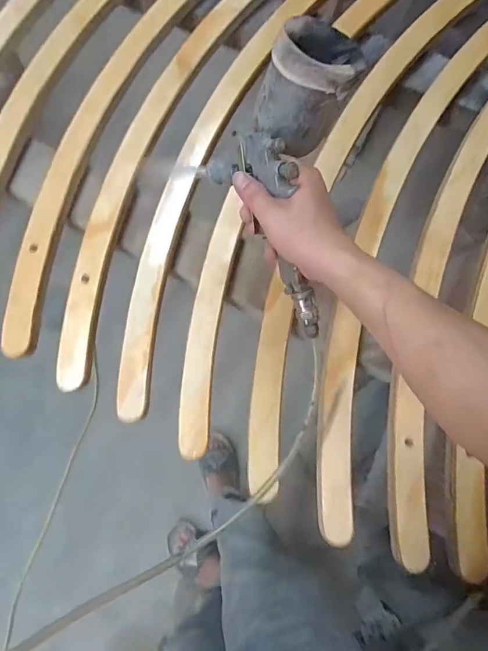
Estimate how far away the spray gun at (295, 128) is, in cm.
41.8
